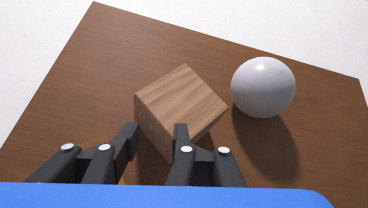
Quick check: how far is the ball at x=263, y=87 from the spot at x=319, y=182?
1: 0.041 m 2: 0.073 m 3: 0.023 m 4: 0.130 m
4
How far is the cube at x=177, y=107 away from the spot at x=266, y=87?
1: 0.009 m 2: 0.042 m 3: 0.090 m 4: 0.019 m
3
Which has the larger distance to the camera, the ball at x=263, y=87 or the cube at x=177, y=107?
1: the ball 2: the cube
1
